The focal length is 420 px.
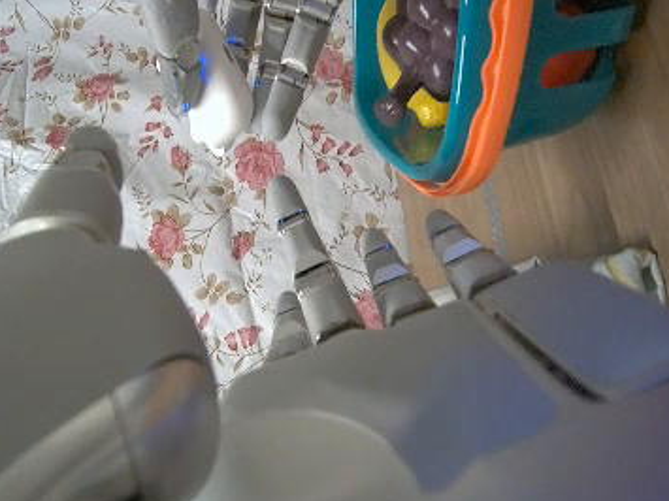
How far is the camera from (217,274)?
0.62 meters

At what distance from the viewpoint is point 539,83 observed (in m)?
0.19

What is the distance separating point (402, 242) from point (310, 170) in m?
0.17

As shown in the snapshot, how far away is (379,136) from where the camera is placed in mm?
282

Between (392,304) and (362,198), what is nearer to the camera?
(392,304)

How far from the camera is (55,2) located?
0.69 metres

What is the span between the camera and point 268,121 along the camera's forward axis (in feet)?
0.61

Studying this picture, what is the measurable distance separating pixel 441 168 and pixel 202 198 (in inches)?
20.05

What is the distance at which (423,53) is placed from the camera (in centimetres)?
19.6

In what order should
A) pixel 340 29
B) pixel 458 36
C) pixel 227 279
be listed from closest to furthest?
1. pixel 458 36
2. pixel 227 279
3. pixel 340 29

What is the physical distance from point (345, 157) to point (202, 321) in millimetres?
319

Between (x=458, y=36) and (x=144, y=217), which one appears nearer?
(x=458, y=36)

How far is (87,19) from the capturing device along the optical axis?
0.69m

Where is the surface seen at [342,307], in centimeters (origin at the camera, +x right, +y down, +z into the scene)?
(0.1, 1.5, 12.4)

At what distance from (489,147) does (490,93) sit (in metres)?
0.02

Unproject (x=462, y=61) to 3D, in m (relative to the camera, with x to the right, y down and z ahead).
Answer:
(0.050, -0.070, 0.172)

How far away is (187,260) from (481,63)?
542mm

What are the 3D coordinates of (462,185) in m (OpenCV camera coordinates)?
(0.058, -0.028, 0.201)

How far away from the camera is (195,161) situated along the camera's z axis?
0.66 meters

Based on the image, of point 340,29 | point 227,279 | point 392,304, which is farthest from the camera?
point 340,29

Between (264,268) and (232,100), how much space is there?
45.2cm

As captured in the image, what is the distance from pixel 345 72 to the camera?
68.5 centimetres

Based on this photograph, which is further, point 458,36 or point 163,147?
point 163,147
